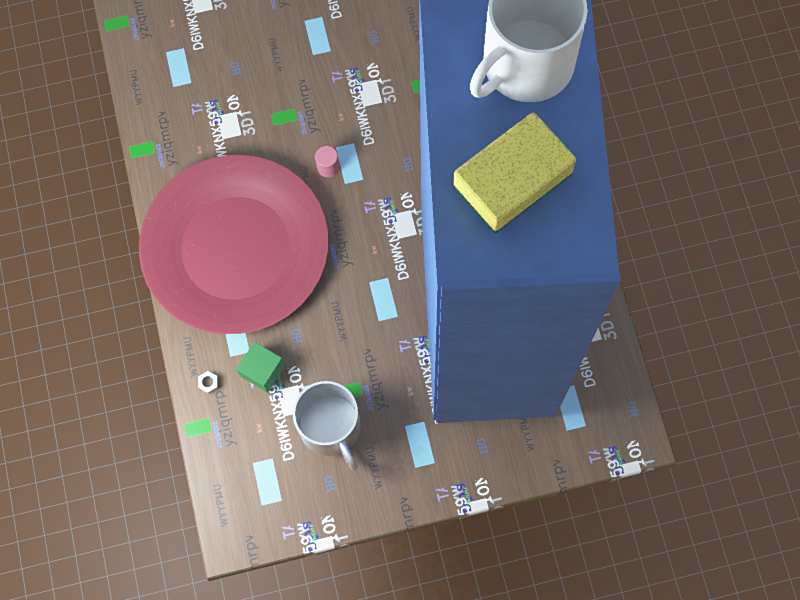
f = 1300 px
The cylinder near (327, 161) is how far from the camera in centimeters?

183 centimeters from the camera.

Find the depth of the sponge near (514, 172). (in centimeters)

Somewhere near 117 centimeters.

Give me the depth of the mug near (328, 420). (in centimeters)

It's 177 centimeters away.

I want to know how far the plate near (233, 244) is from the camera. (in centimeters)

It's 184 centimeters away.

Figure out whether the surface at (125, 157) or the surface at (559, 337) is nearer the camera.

Closer: the surface at (559, 337)

